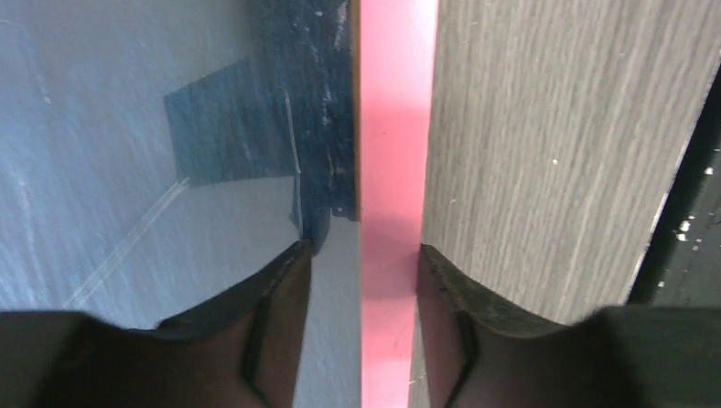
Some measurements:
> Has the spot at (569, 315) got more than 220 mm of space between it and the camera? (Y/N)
N
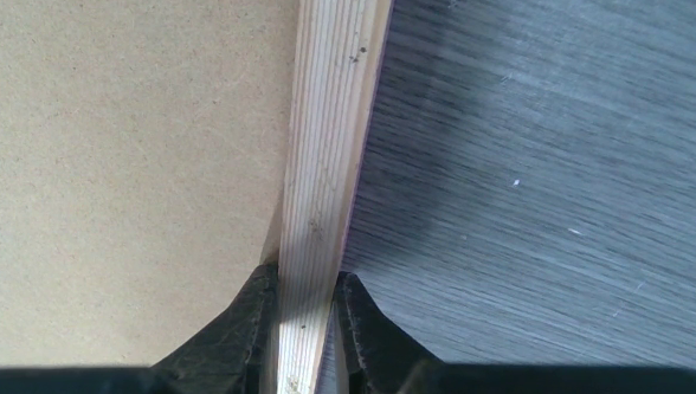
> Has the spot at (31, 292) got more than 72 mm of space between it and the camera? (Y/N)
Y
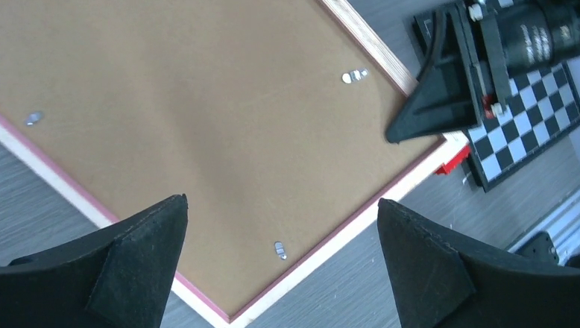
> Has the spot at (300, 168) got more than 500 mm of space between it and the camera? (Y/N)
N
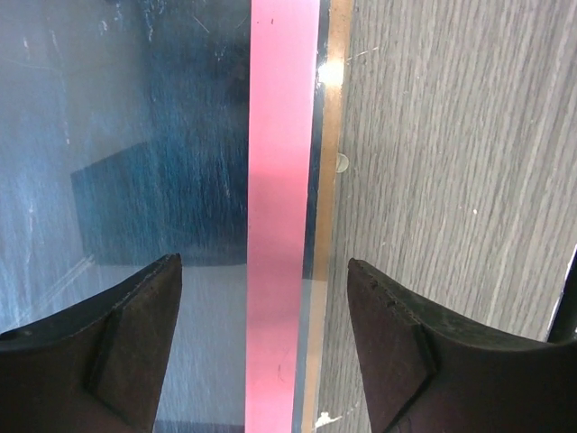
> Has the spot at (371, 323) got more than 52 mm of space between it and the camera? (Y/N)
Y
